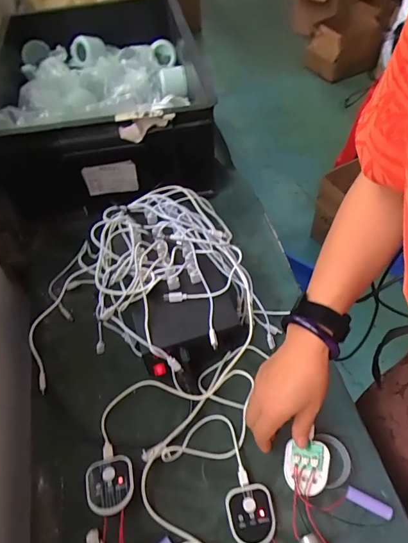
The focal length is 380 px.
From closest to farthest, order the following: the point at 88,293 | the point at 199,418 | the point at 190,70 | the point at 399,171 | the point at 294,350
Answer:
the point at 399,171 → the point at 294,350 → the point at 199,418 → the point at 88,293 → the point at 190,70

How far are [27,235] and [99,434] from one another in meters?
0.361

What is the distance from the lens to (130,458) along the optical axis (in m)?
0.436

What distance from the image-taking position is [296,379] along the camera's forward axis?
0.384 m

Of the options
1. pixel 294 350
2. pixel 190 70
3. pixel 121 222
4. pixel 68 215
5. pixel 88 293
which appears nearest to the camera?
pixel 294 350

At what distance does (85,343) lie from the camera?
0.550 metres

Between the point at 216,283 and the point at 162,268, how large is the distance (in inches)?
2.93

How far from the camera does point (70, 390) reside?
1.640ft

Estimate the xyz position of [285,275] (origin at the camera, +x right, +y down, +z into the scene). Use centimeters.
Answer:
(13.1, 0.9, 60.5)

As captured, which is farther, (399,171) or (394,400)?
(394,400)

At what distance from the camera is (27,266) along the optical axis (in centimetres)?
66.8

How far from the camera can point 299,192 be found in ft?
6.071

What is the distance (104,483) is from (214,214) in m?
0.394

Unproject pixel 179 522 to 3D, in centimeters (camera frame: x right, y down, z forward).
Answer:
(-2.6, 27.6, 40.0)

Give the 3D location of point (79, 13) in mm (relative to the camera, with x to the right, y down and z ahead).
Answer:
(-247, -510, 821)

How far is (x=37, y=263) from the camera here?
0.672 metres

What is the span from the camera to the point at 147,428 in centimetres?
47.3

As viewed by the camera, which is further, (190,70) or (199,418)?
(190,70)

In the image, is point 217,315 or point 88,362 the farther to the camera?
point 88,362

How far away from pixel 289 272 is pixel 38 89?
54.9cm

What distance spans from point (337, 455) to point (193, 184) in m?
0.492

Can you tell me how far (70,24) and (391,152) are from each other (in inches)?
30.86

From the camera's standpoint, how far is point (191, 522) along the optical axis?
1.308 ft
